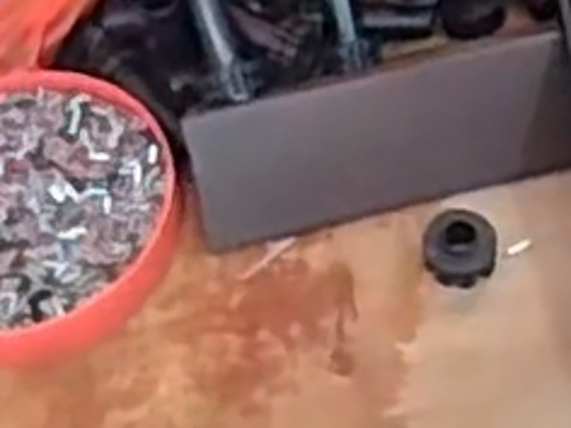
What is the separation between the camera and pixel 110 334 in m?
0.39

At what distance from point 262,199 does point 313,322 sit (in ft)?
0.12

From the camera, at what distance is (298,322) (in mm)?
382

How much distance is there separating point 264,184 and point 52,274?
0.194ft

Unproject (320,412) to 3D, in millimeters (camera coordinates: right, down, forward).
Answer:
(9, 49, 369)

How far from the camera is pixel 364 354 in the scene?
37.6cm

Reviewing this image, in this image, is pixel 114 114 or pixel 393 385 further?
pixel 114 114

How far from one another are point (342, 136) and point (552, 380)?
0.09 meters

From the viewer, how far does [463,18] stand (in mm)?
416

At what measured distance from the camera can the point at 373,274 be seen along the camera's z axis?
0.39 meters

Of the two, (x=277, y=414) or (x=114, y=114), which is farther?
(x=114, y=114)

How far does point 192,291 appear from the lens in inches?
15.45

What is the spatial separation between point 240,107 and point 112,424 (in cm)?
8.7

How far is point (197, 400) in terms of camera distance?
374mm

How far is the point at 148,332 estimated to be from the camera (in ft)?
1.27

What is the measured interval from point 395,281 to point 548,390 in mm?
49

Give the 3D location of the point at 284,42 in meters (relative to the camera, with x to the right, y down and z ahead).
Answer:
(0.000, -0.046, 0.398)

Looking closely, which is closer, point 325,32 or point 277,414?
point 277,414

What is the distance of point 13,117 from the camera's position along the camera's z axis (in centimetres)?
41.6

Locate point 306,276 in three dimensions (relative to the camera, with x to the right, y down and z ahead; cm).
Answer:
(0.5, 1.6, 38.9)
